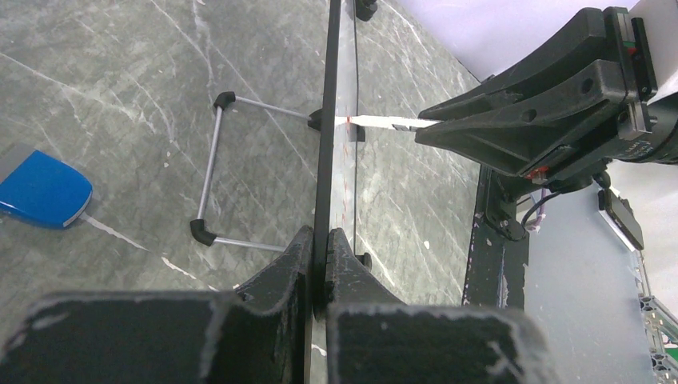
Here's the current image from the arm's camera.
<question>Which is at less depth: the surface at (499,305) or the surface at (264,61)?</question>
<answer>surface at (264,61)</answer>
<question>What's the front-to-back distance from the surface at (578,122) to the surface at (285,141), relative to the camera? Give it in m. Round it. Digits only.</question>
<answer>0.18</answer>
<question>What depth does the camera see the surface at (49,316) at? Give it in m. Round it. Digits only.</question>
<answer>0.03</answer>
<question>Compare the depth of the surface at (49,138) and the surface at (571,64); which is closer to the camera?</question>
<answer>surface at (571,64)</answer>
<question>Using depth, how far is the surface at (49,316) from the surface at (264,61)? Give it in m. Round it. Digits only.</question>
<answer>0.40</answer>
